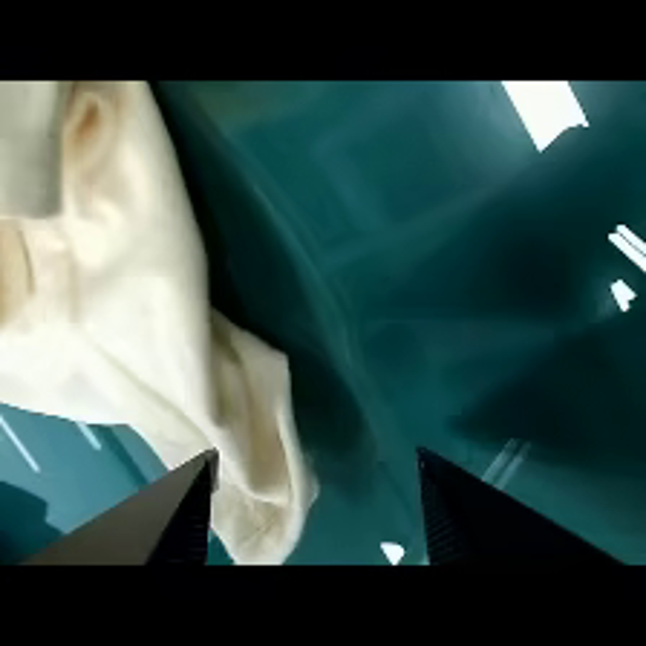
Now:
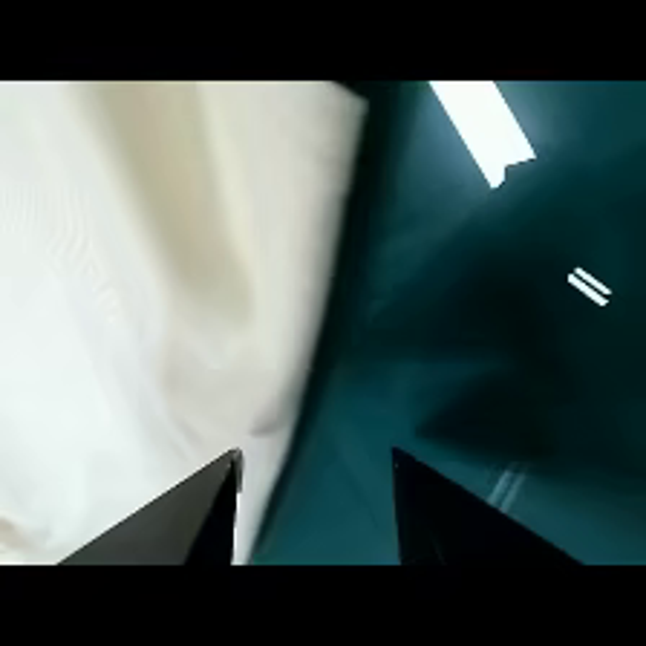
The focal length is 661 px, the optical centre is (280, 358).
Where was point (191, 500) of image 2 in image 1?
on the gripper
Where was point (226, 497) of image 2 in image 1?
on the gripper
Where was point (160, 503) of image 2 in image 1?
on the gripper
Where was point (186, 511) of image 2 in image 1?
on the gripper
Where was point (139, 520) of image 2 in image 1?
on the gripper
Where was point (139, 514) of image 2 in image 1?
on the gripper
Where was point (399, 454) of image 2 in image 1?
on the gripper
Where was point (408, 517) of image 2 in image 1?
on the gripper
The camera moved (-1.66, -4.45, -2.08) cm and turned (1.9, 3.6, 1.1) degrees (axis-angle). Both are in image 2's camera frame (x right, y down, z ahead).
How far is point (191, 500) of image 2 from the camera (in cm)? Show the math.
Match in image 1: it moves with the camera, so can't triangulate
Estimated depth ≈ 15.8 cm
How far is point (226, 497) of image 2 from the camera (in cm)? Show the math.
Match in image 1: it moves with the camera, so can't triangulate
Estimated depth ≈ 17.7 cm
